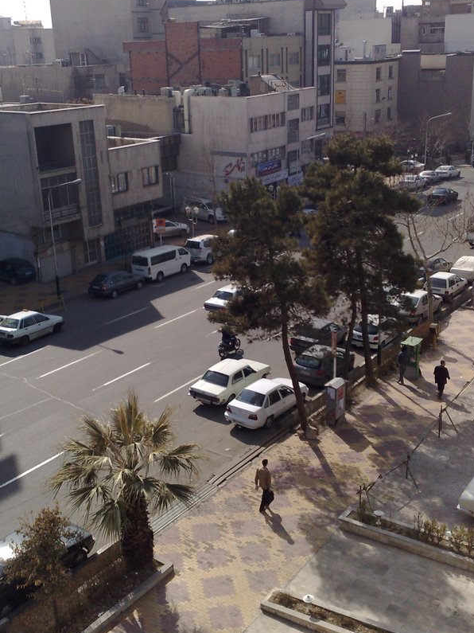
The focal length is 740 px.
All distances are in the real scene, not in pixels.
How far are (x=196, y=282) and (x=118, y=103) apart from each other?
82.8ft

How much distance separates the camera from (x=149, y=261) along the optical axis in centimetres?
4068

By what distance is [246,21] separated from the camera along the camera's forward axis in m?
71.1

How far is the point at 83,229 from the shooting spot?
4285cm

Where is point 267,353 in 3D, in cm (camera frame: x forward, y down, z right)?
(3127, 153, 128)

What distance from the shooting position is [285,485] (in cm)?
2037

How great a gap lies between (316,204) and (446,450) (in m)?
9.21

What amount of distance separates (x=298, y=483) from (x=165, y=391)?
7987 mm

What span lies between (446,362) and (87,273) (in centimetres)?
2238

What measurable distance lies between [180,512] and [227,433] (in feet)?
16.5

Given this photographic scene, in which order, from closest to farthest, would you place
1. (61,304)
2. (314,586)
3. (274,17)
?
(314,586)
(61,304)
(274,17)

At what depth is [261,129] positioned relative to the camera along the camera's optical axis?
5626 cm

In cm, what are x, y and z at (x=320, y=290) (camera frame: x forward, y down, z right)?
(2202, -78, 245)

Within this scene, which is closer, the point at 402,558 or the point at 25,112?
the point at 402,558

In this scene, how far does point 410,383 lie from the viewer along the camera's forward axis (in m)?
27.3

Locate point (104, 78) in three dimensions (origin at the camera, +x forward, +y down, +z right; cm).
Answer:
(7882, -2558, -1424)

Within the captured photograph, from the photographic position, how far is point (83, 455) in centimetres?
1522

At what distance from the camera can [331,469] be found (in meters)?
21.2

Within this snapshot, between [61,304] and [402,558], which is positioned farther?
[61,304]

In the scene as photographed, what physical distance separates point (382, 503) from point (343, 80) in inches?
2647

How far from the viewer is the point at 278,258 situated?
2200 cm

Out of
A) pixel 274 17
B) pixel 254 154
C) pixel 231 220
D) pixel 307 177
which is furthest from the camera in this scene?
pixel 274 17

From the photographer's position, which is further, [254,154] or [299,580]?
[254,154]
